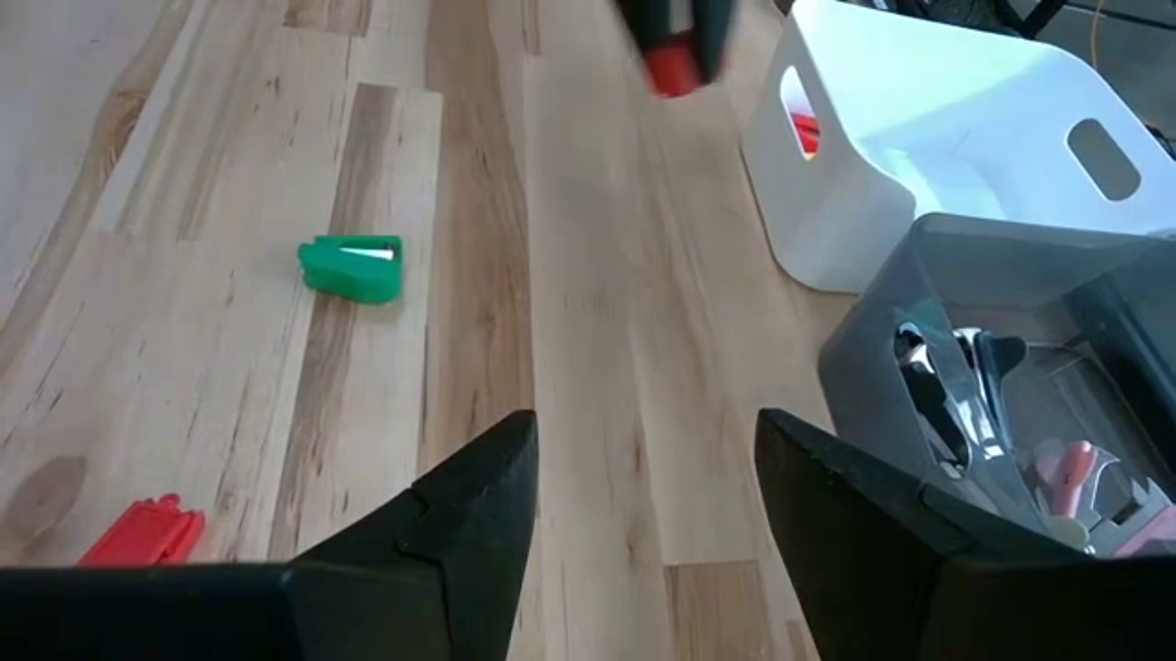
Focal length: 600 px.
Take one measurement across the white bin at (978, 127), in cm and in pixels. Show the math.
True size ≈ 21.0 cm
Edge pixels: (747, 161), (1112, 92)
Size in the image = √((1112 − 747)² + (161 − 92)²) = 371 px
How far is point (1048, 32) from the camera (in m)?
2.670
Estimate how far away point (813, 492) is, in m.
0.083
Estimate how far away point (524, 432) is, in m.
0.095
